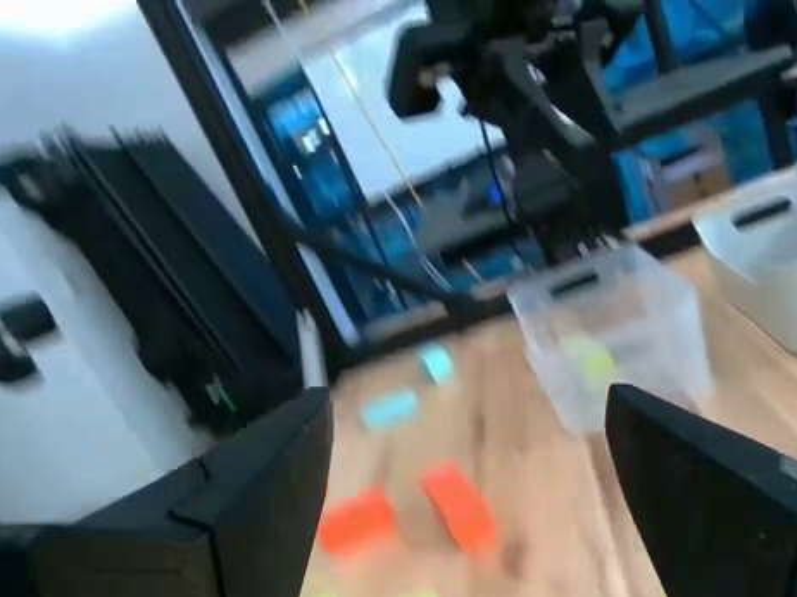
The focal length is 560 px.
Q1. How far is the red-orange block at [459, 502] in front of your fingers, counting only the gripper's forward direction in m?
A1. 0.231

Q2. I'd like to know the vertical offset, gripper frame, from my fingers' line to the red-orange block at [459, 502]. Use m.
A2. down by 0.214

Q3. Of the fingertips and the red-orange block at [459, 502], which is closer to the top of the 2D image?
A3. the fingertips

